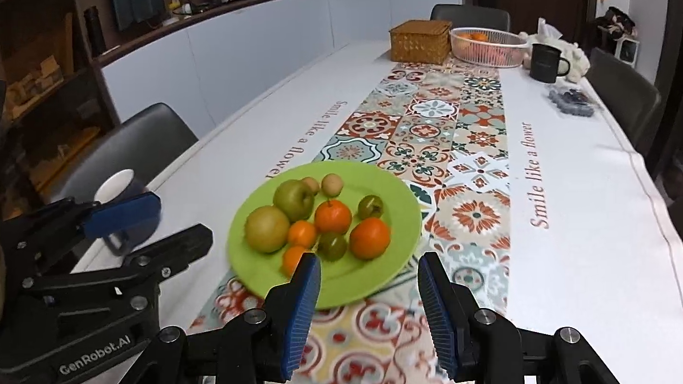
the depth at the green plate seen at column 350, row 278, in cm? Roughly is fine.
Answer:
27 cm.
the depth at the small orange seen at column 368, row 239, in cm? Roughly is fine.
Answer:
28 cm.
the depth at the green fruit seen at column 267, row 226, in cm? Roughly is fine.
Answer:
29 cm.
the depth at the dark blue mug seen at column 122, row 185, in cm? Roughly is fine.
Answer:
32 cm.
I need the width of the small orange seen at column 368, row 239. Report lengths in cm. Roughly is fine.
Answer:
4 cm.
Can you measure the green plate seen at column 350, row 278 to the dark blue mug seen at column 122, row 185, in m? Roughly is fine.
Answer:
0.36 m.
